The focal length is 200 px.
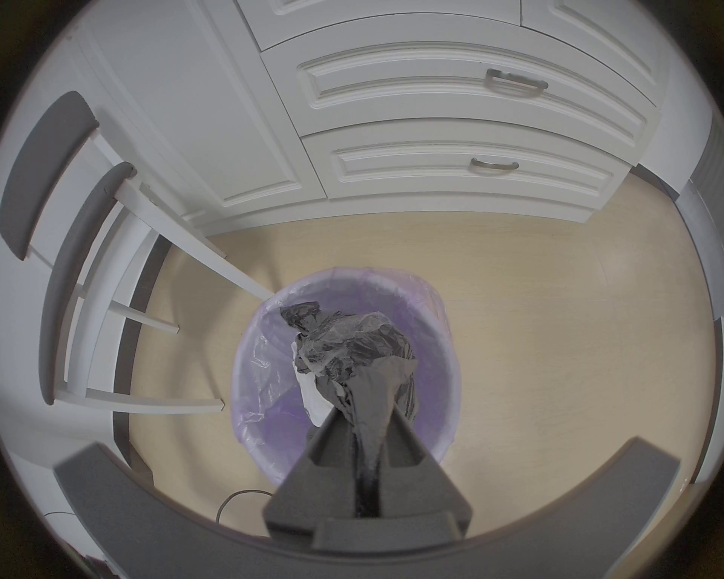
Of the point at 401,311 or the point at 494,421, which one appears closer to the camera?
the point at 401,311

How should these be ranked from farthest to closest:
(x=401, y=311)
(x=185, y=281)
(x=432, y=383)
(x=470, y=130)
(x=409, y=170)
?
(x=185, y=281) > (x=409, y=170) > (x=470, y=130) > (x=401, y=311) > (x=432, y=383)

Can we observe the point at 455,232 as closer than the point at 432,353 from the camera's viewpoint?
No

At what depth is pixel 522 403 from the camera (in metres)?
0.29

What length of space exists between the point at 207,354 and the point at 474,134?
0.86 metres

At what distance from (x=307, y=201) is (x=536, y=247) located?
64.0 centimetres

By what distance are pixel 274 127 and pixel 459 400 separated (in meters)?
0.52

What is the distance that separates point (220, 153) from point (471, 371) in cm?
74.1

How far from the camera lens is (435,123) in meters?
0.28

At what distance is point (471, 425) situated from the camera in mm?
300

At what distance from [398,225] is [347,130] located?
271 millimetres

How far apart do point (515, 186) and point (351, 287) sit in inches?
18.74

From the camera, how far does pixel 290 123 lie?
0.30 m

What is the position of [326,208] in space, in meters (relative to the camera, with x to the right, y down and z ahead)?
(-0.104, -0.236, 0.537)

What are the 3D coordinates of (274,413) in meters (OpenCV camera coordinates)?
(-0.107, 0.150, 0.201)

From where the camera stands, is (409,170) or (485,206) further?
(485,206)

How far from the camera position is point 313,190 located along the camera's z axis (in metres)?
0.47

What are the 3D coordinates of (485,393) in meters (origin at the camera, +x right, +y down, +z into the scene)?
(0.242, 0.203, 0.317)

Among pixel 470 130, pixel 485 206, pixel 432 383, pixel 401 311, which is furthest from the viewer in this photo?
pixel 485 206

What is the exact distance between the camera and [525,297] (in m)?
0.37

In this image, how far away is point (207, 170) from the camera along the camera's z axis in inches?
15.14

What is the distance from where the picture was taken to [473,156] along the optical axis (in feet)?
1.06

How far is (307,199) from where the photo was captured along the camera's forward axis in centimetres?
49.9
